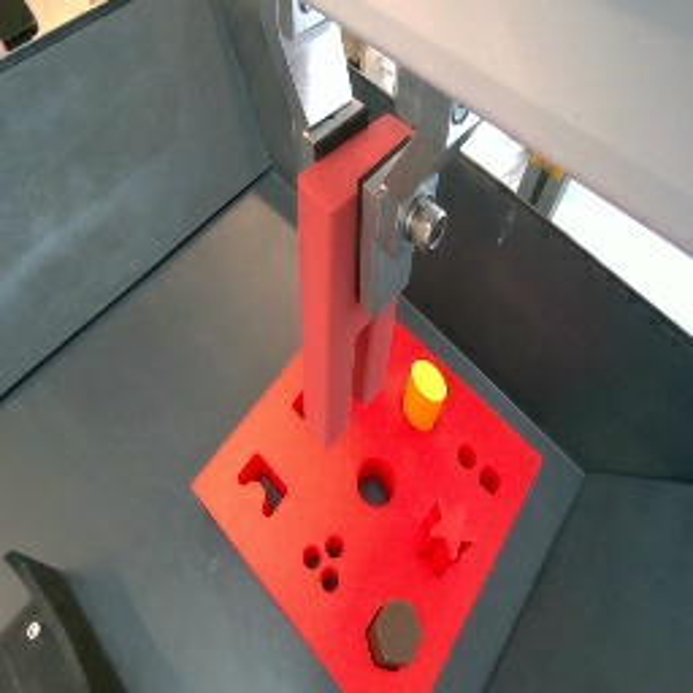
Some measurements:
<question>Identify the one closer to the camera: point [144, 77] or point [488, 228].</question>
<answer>Point [488, 228].</answer>
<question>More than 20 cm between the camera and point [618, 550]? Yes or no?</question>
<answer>Yes.</answer>
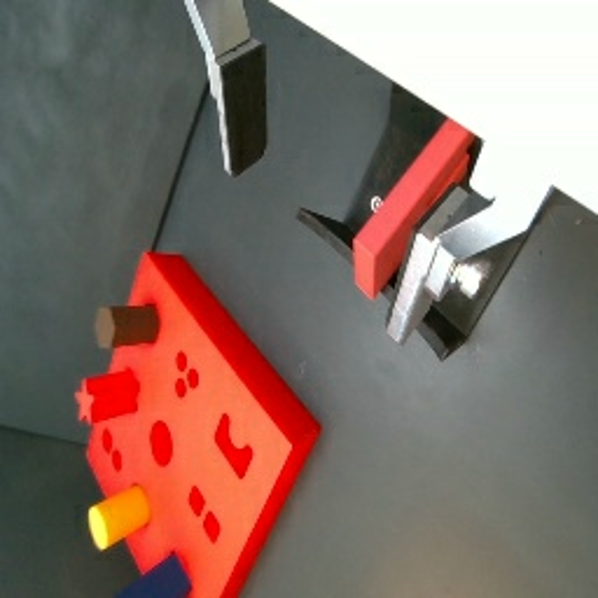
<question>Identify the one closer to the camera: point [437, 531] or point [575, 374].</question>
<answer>Point [575, 374].</answer>
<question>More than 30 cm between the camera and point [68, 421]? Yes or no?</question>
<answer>Yes.</answer>
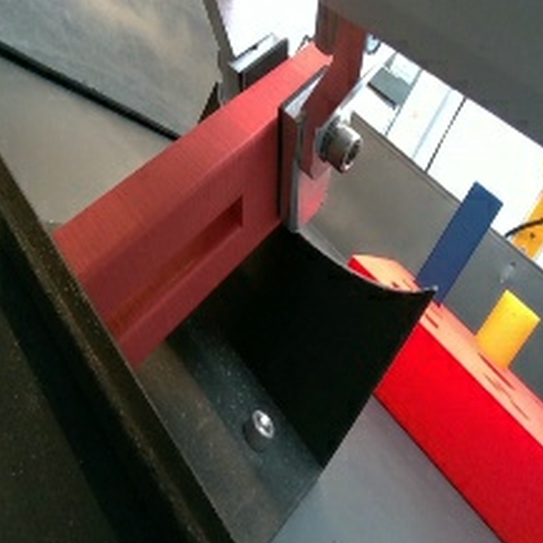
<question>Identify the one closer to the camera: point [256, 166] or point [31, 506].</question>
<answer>Point [31, 506].</answer>
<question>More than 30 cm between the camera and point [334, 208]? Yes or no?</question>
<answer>Yes.</answer>
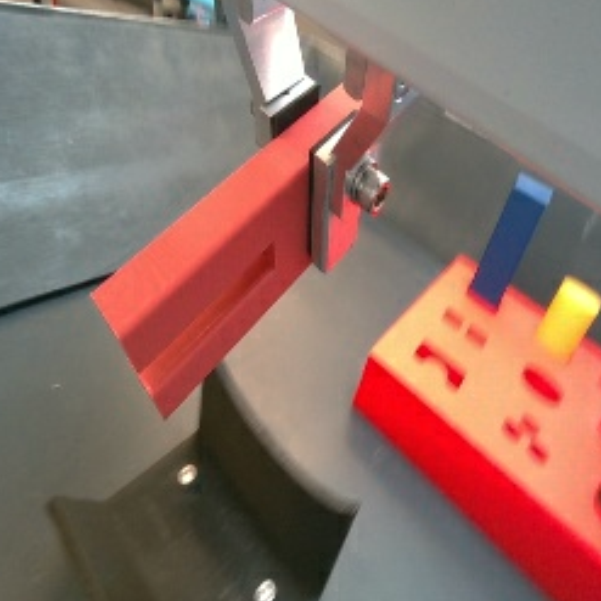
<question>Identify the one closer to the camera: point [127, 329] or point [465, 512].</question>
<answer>Point [127, 329].</answer>
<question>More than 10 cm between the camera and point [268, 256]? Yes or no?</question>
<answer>Yes.</answer>
